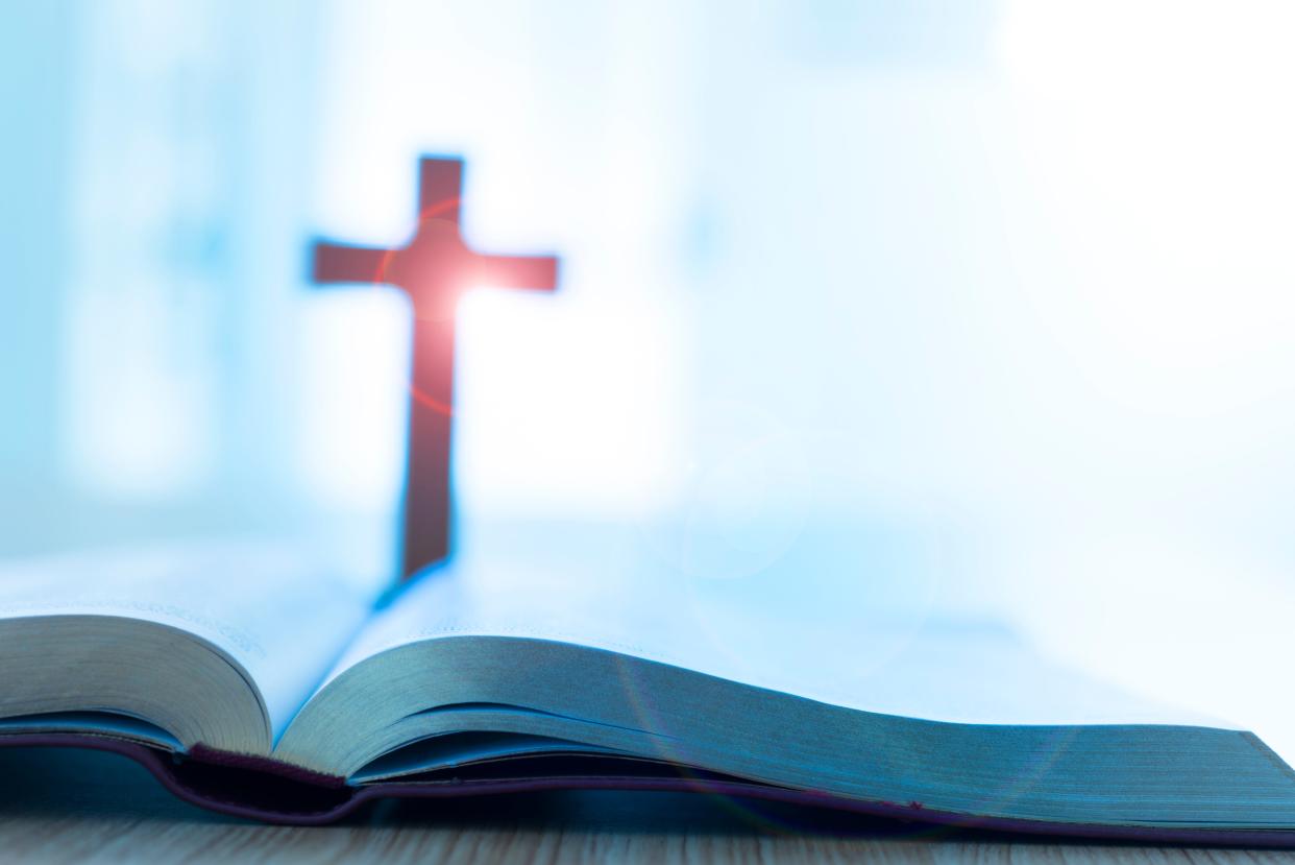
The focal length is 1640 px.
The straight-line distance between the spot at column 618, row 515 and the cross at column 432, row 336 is 71 mm.
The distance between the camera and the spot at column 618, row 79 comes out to 455 mm.
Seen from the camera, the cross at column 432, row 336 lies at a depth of 445 mm.
